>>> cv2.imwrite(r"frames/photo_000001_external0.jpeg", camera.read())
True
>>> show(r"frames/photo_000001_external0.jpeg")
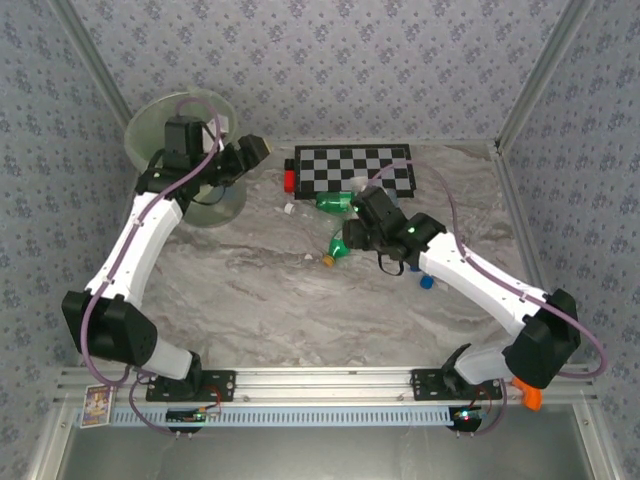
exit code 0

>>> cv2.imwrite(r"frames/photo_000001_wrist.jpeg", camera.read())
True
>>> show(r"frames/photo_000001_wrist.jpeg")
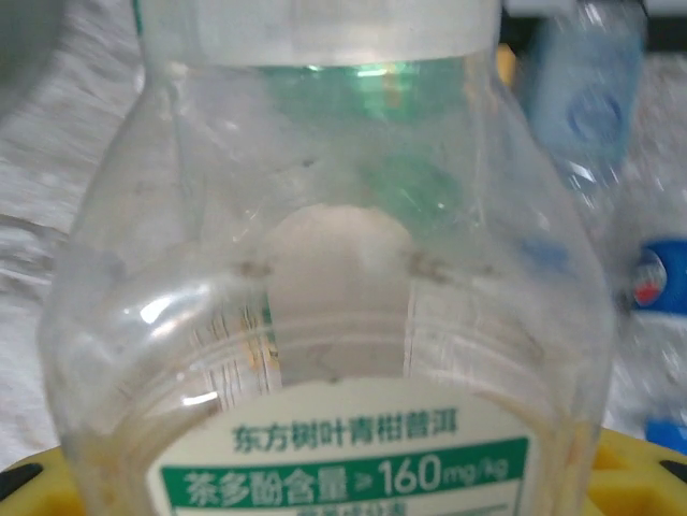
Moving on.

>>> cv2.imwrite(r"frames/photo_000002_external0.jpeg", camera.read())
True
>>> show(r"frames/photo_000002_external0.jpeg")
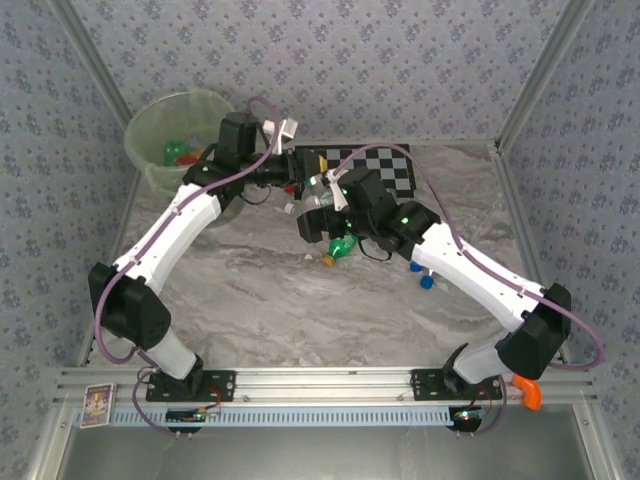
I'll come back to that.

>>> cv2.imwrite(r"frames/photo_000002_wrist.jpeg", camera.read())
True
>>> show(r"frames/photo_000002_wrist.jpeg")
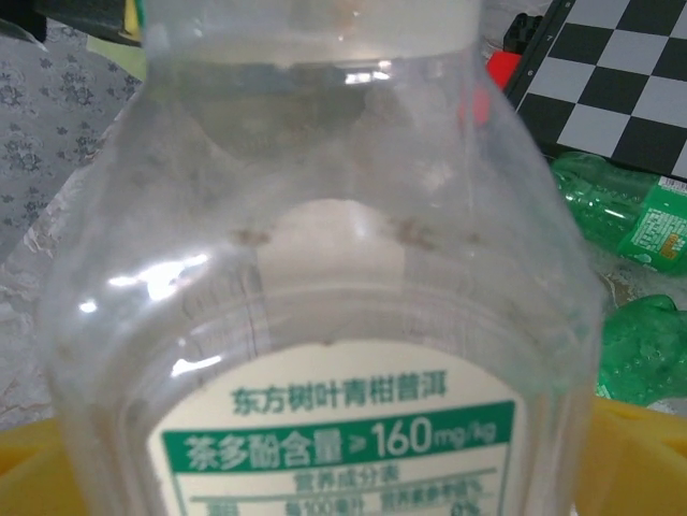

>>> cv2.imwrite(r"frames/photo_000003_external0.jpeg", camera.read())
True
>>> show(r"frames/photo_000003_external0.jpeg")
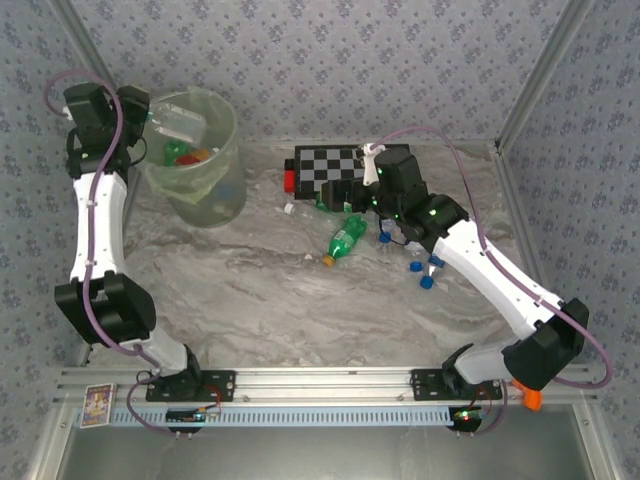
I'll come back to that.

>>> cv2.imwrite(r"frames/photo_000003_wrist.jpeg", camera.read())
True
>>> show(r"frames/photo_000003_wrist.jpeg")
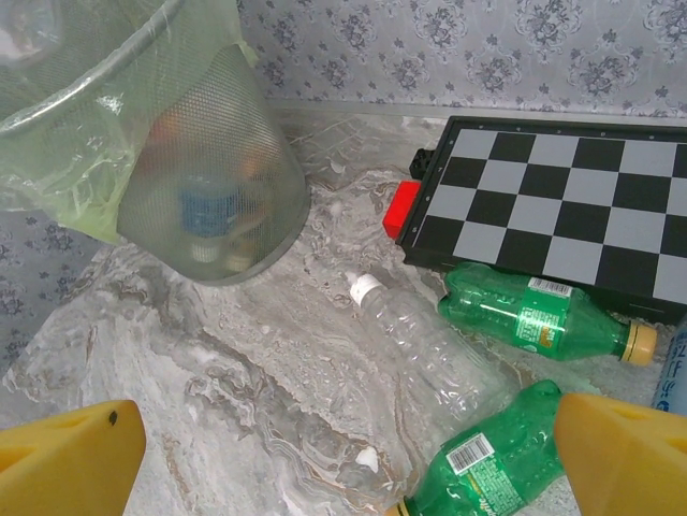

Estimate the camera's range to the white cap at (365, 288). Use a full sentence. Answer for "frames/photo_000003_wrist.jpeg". Along the camera's viewing axis, the white cap at (365, 288) is 40 centimeters out.
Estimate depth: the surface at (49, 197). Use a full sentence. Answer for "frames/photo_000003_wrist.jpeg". The surface at (49, 197) has a depth from the camera of 33 centimeters.
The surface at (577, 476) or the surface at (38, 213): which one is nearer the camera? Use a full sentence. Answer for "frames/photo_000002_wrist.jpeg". In the comparison between the surface at (577, 476) and the surface at (38, 213), the closer to the camera is the surface at (577, 476).
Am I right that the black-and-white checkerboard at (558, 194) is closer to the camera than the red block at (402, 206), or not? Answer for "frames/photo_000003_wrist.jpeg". yes
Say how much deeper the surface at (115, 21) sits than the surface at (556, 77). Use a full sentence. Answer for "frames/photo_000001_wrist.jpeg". Compared with the surface at (556, 77), the surface at (115, 21) is farther from the lens by 13 centimeters.
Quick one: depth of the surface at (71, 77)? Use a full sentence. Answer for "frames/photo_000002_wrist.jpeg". Along the camera's viewing axis, the surface at (71, 77) is 56 centimeters out.
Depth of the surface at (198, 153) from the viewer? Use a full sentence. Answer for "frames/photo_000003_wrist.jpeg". The distance between the lens and the surface at (198, 153) is 36 centimeters.
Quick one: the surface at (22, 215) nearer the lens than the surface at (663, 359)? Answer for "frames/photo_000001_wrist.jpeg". no
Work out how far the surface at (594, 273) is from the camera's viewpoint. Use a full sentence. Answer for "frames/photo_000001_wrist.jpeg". The surface at (594, 273) is at a depth of 26 centimeters.
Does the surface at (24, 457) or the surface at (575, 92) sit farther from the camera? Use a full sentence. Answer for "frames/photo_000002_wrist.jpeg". Between the surface at (24, 457) and the surface at (575, 92), the greater distance from the camera belongs to the surface at (575, 92).
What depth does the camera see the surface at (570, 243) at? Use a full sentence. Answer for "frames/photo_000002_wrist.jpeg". The depth of the surface at (570, 243) is 33 centimeters.
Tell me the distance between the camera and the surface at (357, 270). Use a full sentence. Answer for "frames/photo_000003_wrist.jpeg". The surface at (357, 270) lies at roughly 47 centimeters from the camera.
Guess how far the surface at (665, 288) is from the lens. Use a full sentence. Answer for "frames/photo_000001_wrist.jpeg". Seen from the camera, the surface at (665, 288) lies at a depth of 21 centimeters.
